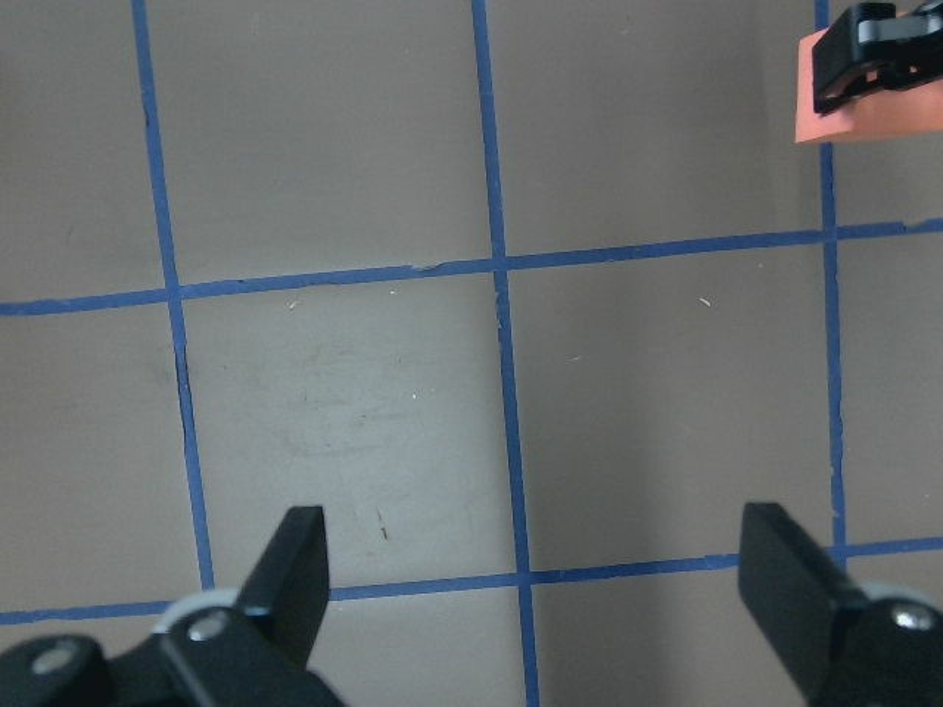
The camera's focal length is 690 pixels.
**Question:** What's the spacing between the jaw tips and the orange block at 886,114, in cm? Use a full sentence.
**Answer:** The Euclidean distance from the gripper fingertips to the orange block at 886,114 is 30.2 cm.

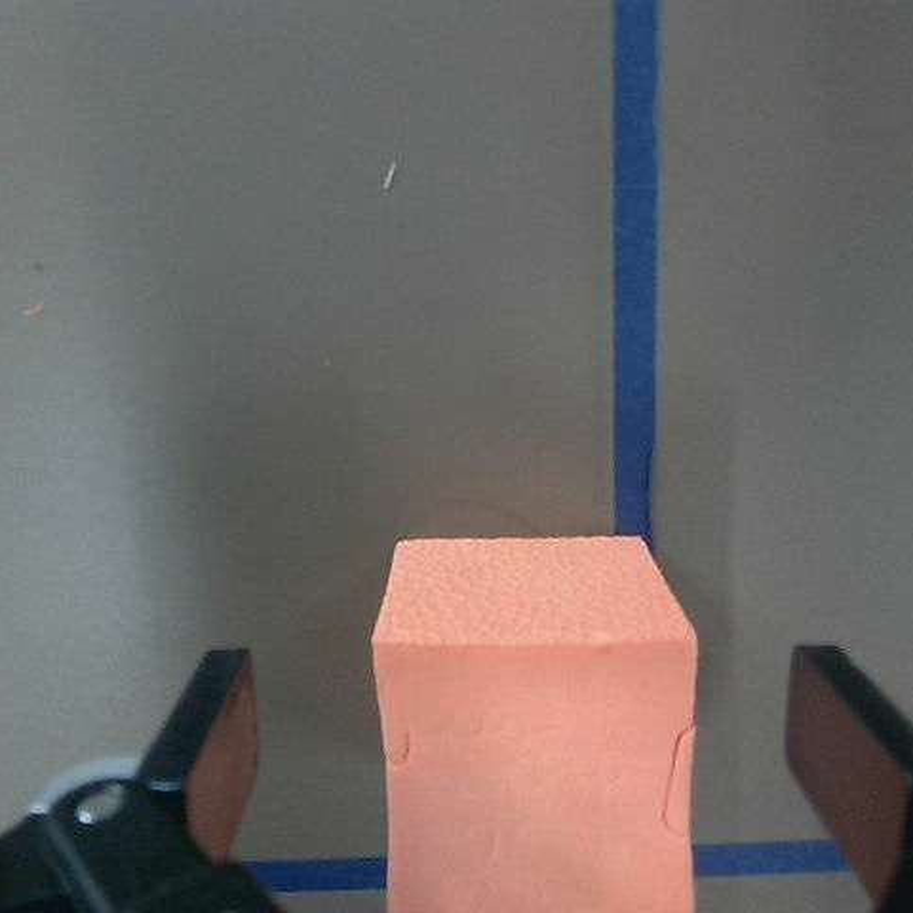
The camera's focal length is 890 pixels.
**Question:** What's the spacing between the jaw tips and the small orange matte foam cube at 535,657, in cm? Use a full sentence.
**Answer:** The Euclidean distance from the gripper fingertips to the small orange matte foam cube at 535,657 is 0.4 cm.

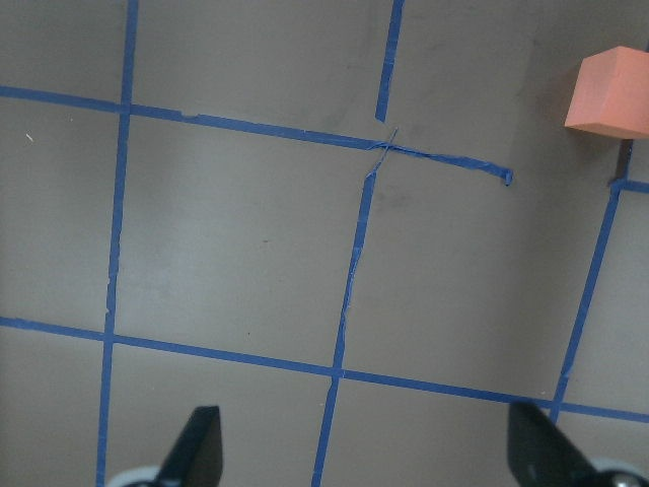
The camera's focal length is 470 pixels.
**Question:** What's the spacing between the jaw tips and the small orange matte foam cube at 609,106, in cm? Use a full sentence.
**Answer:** The Euclidean distance from the gripper fingertips to the small orange matte foam cube at 609,106 is 36.1 cm.

